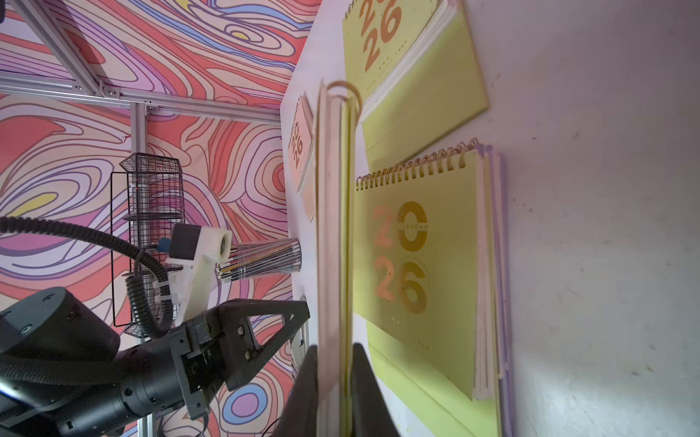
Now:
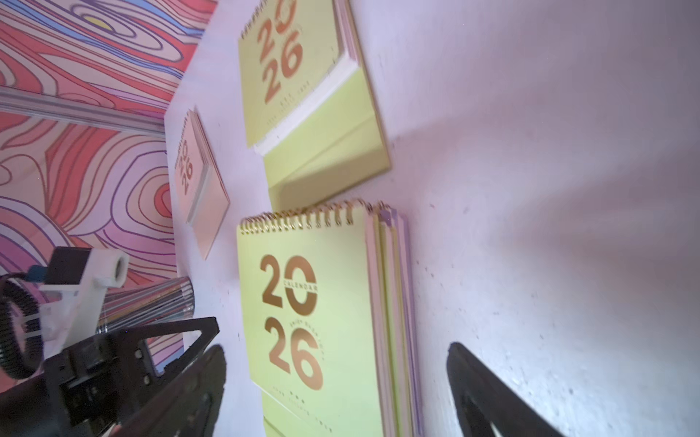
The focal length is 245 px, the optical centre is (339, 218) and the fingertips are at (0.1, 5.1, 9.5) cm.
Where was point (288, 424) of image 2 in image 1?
[388, 346]
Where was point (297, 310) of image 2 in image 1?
[407, 247]
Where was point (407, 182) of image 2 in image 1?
[505, 119]
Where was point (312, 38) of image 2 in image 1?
out of view
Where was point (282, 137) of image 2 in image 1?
[380, 99]
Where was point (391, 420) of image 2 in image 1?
[485, 335]
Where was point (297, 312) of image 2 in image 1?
[407, 249]
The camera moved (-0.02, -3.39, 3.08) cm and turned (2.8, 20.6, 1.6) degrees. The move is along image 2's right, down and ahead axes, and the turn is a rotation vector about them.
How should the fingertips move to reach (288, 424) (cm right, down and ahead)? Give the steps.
In image 1: (388, 346)
Lens distortion: small
Without the rotation = (388, 346) rotated by (-2.8, -20.6, -1.6) degrees = (303, 360)
Disparity in y = 360 - 424 = -64 px
Pixels from centre = 360 - 218 = 142 px
Depth = (focal length · move down - pixels from centre · move ahead) / disparity = (245 · (-3.39) - 142 · 3.08) / (-64) = (-830.55 - 437.36) / (-64) = -1267.91 / (-64) = 19.8 cm
Right of the camera ≈ -4.1 cm
Down from the camera ≈ 15.5 cm
From the fingertips = (right, down, depth) - fingertips = (-4.1, 15.5, 19.8) - (0.1, 5.1, 9.5) = (-4.2, 10.4, 10.3) cm
If I closed now, would that point be between the fingertips? no
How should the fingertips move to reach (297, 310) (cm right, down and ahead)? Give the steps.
In image 1: (407, 247)
Lens distortion: small, but non-square pixels can throw off triangulation
Depth ≈ 17.3 cm
Right of the camera ≈ -2.9 cm
Down from the camera ≈ 6.0 cm
From the fingertips = (right, down, depth) - fingertips = (-2.9, 6.0, 17.3) - (0.1, 5.1, 9.5) = (-3.0, 0.9, 7.8) cm
If I closed now, would that point be between the fingertips? no
